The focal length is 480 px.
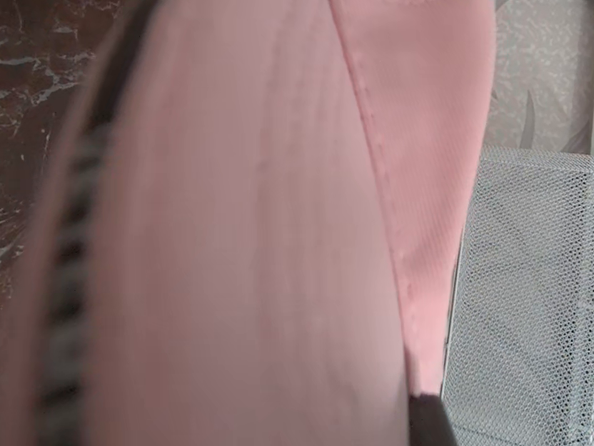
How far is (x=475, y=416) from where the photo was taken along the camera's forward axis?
629 millimetres

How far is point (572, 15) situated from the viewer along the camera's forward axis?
24.94 inches

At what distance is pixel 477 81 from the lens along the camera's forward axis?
3.75 inches

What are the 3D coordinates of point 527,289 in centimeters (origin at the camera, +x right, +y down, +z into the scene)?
(31.5, 8.5, 62.5)

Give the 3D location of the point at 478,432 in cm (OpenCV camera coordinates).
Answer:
(23.6, 24.8, 62.3)

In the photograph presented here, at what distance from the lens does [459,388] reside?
0.640 m

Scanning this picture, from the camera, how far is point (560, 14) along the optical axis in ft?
2.101

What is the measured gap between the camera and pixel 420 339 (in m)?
0.095

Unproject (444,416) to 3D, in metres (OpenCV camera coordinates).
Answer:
(0.027, 0.032, 0.087)

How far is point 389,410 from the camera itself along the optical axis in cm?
8.0

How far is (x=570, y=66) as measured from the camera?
0.632 meters

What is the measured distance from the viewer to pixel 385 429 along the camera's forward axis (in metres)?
0.079

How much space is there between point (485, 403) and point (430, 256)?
61.6 cm
